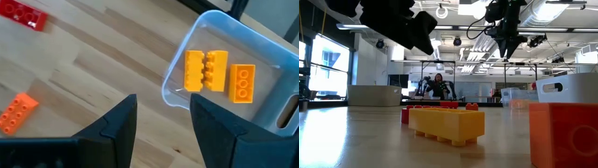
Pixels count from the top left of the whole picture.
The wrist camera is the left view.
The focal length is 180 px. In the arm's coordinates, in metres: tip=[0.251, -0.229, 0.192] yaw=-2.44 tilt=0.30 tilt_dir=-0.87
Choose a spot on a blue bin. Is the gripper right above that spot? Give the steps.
Blue bin: at (276, 86)
Where the gripper would land: (155, 75)
Offset right in the image ~ 0.219 m
Offset up in the image ~ -0.020 m
Image right, in the arm's axes = (cos(yaw), sin(yaw)) = (cos(-2.44), sin(-2.44)) = (-0.764, -0.645)
Image up, in the arm's axes = (-sin(yaw), cos(yaw)) = (0.645, -0.764)
Move = offset right * image right + offset up * image up = 0.219 * (-0.764, -0.645) + (-0.020) * (0.645, -0.764) = (-0.180, -0.126) m
Goal = tip + move = (0.251, -0.229) + (-0.180, -0.126) = (0.071, -0.355) m
Distance to move = sqrt((-0.180)**2 + (-0.126)**2) = 0.220 m
Lined up (within 0.02 m)? 0.220 >= 0.02, so no
